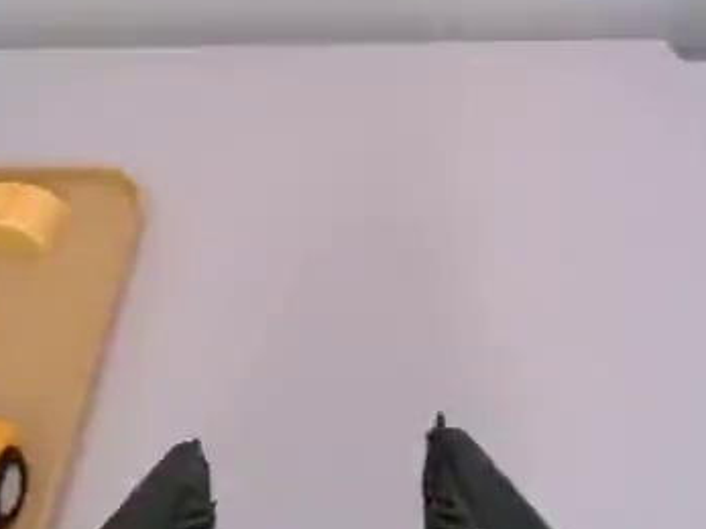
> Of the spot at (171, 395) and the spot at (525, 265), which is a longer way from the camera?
The spot at (525, 265).
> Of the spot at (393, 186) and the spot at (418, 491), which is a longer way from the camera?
The spot at (393, 186).
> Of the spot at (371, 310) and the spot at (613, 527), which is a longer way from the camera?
The spot at (371, 310).
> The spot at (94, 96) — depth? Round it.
About 0.49 metres.
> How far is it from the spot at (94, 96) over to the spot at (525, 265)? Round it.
About 0.29 metres.
